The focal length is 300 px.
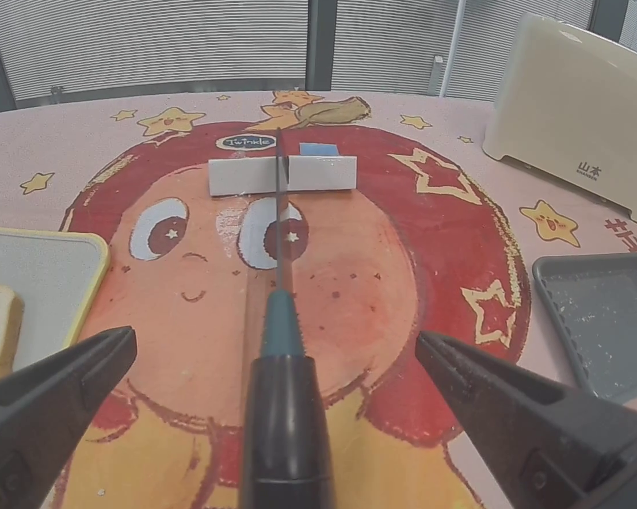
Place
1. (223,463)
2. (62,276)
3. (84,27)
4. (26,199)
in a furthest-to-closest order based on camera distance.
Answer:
(84,27) → (26,199) → (62,276) → (223,463)

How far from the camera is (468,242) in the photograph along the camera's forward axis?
0.696 feet

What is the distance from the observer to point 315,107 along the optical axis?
0.354 meters

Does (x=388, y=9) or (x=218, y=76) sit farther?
(x=218, y=76)

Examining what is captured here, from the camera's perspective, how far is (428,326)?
0.545ft

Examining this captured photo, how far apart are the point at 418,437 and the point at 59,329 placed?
0.187m

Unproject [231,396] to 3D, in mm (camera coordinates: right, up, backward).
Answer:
(-38, -67, -132)

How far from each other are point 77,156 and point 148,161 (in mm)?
91

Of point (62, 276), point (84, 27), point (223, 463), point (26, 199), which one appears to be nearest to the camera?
point (223, 463)

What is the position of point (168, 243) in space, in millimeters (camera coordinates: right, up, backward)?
(-99, 4, -184)

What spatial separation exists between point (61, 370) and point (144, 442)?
7.7 cm

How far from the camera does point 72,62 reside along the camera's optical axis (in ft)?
2.612

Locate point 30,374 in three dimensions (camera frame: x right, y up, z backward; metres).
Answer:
(-0.064, -0.032, -0.050)

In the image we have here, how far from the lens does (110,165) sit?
9.21 inches

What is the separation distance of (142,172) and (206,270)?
13.2 cm

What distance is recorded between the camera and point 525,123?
261mm

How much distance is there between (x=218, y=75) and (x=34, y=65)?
0.854 m

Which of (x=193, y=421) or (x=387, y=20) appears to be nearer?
(x=193, y=421)

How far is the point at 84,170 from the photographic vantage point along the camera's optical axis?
225 millimetres

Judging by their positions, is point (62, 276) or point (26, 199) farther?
point (26, 199)

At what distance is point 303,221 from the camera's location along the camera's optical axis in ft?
0.695

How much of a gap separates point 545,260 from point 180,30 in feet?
4.003

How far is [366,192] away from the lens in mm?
240
